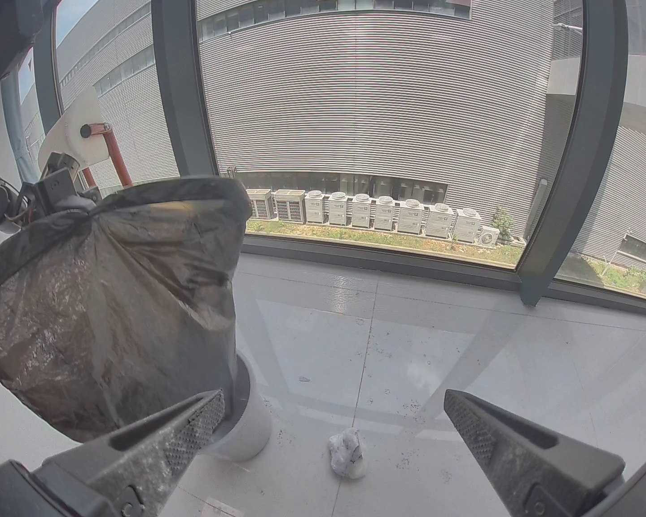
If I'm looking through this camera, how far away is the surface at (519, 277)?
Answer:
Close to 85.2 cm.
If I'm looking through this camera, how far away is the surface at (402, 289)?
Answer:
Close to 90.6 cm.
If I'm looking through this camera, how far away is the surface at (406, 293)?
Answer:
Close to 88.2 cm.
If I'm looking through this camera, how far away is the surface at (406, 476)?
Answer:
Close to 38.1 cm.
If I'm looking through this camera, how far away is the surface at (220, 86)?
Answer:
Close to 81.4 cm.
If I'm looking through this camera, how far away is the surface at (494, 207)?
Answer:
Close to 79.3 cm.
